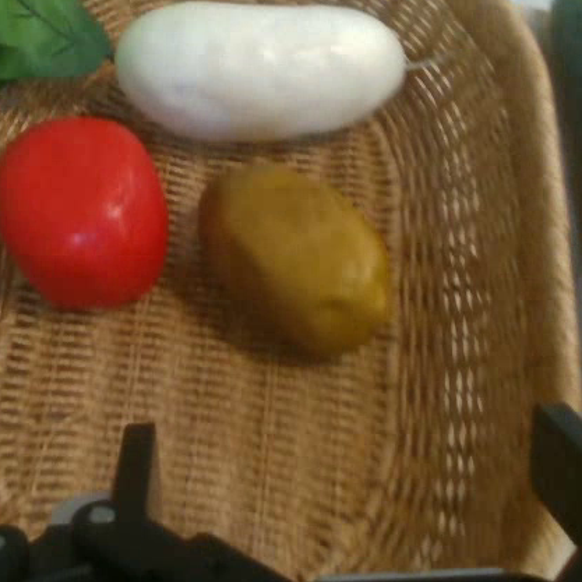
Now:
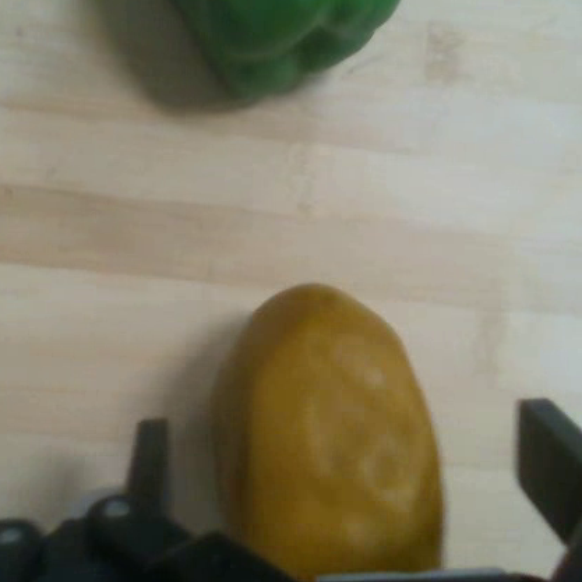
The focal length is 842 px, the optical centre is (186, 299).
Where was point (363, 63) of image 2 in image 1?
out of view
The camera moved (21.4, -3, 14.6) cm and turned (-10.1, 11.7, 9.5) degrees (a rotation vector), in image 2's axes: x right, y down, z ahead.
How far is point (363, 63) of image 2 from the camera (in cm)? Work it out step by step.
In image 1: out of view, so can't triangulate
Depth ≈ 22.9 cm
